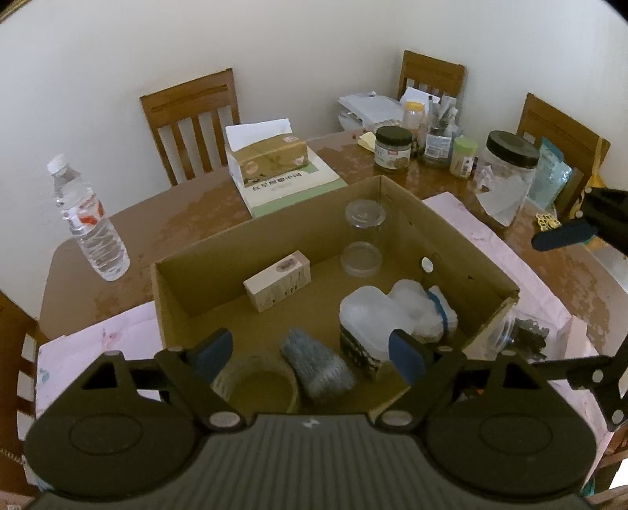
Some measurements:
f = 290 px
### Nearer to camera: the small pink carton, or the woven cup?
Options: the woven cup | the small pink carton
the woven cup

### Which one is closer to the lens, the tissue box at <268, 157> or the grey sock, in this image?
Options: the grey sock | the tissue box
the grey sock

### How far from the open cardboard box at <448, 230> is the white plastic tub at <370, 321>?
Options: 200 millimetres | 308 millimetres | 130 millimetres
130 millimetres

### From the image, estimate how long the small pink carton really is.
Options: 335 millimetres | 163 millimetres | 80 millimetres | 688 millimetres
80 millimetres

### Estimate the true distance between the small pink carton at <276, 280> and the woven cup at <255, 387>.
Options: 121 millimetres | 68 millimetres | 215 millimetres | 38 millimetres
121 millimetres

### Depth reading at the open cardboard box at <448, 230>?
Options: 134 millimetres | 279 millimetres | 581 millimetres
279 millimetres

